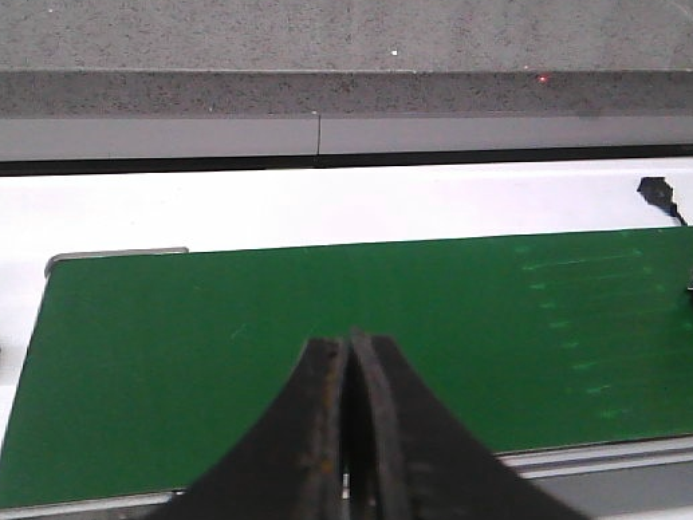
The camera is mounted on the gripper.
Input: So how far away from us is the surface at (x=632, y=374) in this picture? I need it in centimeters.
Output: about 34.7 centimeters
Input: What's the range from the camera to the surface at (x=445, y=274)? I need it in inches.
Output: about 15.5 inches
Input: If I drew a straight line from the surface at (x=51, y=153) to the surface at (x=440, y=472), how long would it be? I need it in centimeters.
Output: about 55.7 centimeters
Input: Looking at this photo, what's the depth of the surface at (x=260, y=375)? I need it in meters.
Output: about 0.333 meters
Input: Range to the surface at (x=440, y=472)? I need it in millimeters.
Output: about 73 millimeters
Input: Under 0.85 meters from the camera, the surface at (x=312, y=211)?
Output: yes
